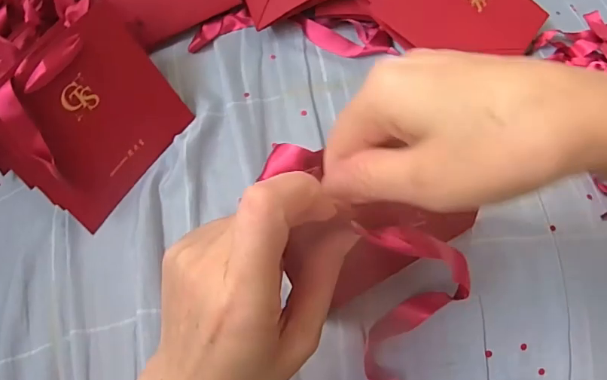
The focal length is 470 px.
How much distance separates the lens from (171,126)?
0.405m

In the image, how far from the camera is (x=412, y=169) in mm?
152

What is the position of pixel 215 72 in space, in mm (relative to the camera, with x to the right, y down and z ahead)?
(-88, -113, 438)

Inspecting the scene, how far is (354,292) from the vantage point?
0.320 meters

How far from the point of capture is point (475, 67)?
140 millimetres

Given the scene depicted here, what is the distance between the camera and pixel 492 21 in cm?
40.3

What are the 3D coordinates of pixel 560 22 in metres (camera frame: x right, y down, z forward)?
(0.272, -0.186, 0.425)

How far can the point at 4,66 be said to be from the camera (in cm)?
32.7

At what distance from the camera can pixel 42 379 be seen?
12.14 inches

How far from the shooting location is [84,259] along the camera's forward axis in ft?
1.161

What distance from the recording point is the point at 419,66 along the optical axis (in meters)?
0.151
